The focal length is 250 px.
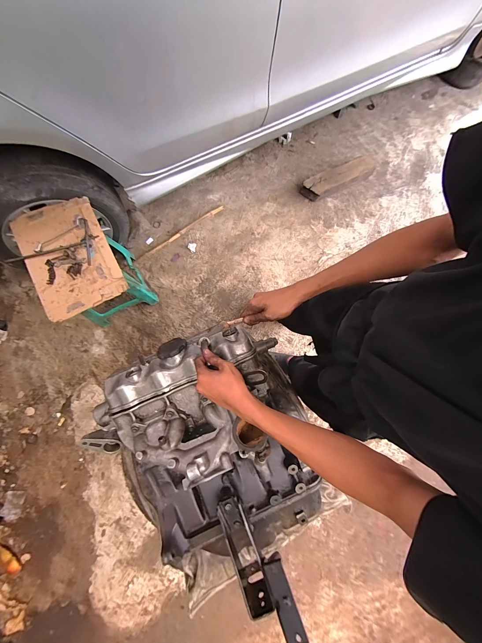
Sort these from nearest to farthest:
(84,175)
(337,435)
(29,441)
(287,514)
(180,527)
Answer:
(337,435) → (180,527) → (287,514) → (84,175) → (29,441)

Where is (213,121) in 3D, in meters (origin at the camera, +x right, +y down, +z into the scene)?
(-0.106, -0.754, 0.938)

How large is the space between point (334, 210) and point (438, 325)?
139.7 centimetres

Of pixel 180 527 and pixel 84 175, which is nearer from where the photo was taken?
pixel 180 527

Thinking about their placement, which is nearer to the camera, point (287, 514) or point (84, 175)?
point (287, 514)

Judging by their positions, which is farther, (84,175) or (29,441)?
(29,441)

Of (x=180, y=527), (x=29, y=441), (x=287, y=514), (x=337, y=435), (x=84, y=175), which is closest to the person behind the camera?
(x=337, y=435)

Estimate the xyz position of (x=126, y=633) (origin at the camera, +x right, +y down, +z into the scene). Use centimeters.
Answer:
(-48.2, 131.5, 104.7)

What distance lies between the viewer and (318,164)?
4.920 ft

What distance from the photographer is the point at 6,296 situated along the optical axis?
4.162 feet

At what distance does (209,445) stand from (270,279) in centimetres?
107.5

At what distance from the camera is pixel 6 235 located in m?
0.95

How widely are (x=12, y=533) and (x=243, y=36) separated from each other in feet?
6.92

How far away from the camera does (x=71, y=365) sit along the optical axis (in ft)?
4.15

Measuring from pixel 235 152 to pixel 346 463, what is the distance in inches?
48.17

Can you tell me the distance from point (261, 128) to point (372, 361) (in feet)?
3.70

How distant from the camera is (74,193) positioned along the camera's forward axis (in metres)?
0.91

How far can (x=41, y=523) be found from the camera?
1.12 meters

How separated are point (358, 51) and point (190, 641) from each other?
2.50 metres

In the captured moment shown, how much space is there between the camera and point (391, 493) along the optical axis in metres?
0.31

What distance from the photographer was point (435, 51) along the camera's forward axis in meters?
1.12

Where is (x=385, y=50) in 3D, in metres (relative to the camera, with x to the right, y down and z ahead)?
(0.575, -1.075, 0.987)

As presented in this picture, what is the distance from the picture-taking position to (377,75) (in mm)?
1074
